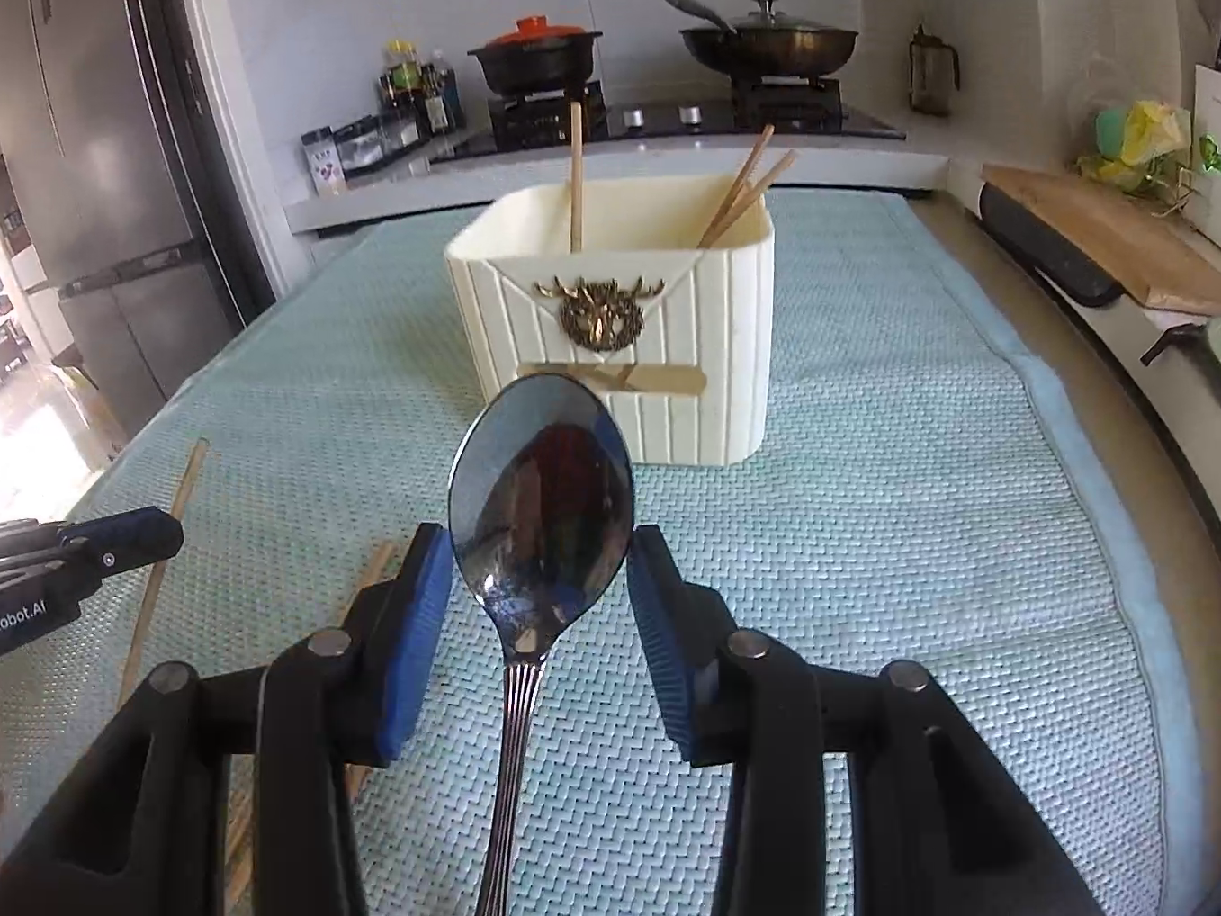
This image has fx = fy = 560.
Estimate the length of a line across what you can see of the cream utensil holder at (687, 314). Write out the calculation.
Physical size ≈ 14.7 cm
Edge pixels: (463, 320), (770, 320)
Apparent size = 770 - 463 = 307 px
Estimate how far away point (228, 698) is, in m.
0.064
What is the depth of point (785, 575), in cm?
22.0
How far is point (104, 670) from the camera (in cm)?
21.8
